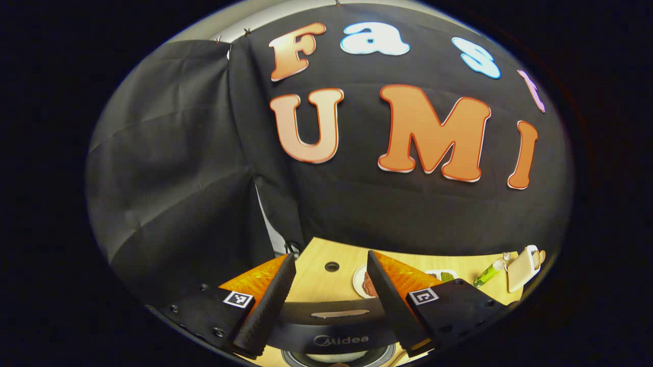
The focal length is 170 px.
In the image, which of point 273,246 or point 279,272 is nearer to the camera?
point 279,272

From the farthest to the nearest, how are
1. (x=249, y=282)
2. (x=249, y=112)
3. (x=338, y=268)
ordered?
1. (x=249, y=112)
2. (x=338, y=268)
3. (x=249, y=282)

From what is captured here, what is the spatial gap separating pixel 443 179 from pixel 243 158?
2.910 feet

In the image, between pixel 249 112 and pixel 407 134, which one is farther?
pixel 249 112

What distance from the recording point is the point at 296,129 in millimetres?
614

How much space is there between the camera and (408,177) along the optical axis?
1.583ft

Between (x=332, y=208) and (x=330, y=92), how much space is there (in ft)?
1.723

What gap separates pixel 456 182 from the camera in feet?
1.307

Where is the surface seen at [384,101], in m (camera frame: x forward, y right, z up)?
(0.420, 0.181, 0.299)

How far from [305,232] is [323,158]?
0.532 meters

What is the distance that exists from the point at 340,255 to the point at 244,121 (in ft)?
2.783

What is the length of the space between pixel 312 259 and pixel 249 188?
0.535 m

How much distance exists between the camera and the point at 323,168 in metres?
0.632

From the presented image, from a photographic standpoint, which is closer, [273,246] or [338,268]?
[338,268]

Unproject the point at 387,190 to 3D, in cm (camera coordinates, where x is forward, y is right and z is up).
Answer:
(53.6, 21.4, -1.9)

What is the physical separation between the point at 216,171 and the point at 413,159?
77.7 centimetres

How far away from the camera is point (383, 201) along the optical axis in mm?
559

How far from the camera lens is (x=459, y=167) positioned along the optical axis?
1.243 ft

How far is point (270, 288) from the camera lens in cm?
8.2

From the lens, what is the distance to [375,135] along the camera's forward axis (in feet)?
1.587

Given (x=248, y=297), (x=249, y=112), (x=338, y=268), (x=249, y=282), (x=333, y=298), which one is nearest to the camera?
(x=248, y=297)

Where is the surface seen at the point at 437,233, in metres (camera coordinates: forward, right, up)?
(0.480, 0.414, -0.199)

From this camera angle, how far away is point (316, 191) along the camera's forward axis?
692 millimetres
